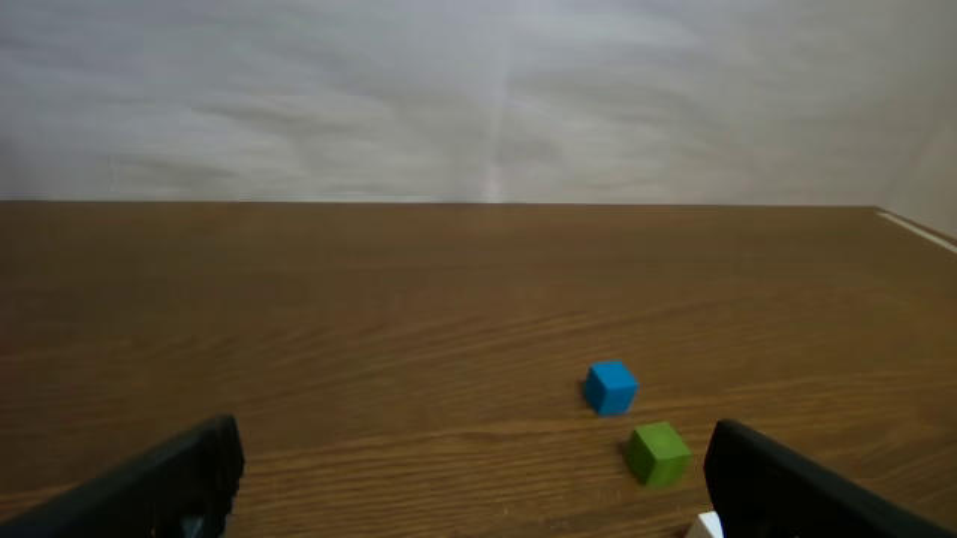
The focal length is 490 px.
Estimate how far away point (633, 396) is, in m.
0.35
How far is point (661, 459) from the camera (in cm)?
29.7
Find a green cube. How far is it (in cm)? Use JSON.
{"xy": [655, 453], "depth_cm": 30.0}
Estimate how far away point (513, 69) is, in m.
0.60
